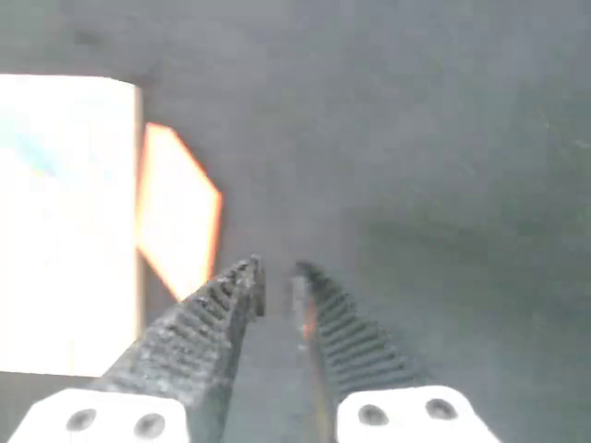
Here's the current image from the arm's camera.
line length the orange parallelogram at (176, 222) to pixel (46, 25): 102 mm
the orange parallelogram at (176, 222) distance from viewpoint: 179 mm
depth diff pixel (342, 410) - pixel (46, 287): -106 mm
